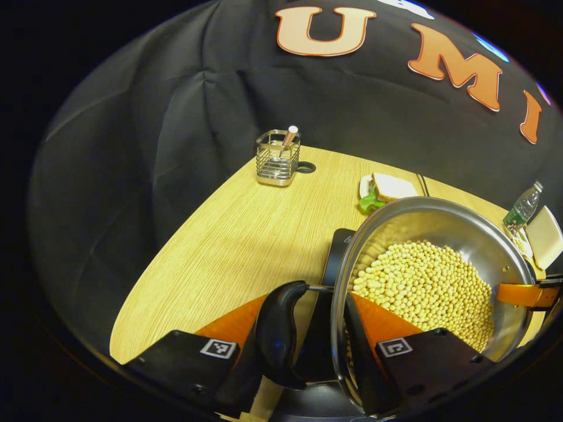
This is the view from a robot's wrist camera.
1. distance camera the point at [363, 334]
(in centimeters) Digits only.
7.0
2. distance camera the point at [172, 121]
(in centimeters) Digits only.
48.7
3. distance camera the point at [267, 342]
(in centimeters) Digits only.
7.4
4. distance camera the point at [257, 236]
(in centimeters) Digits only.
32.0
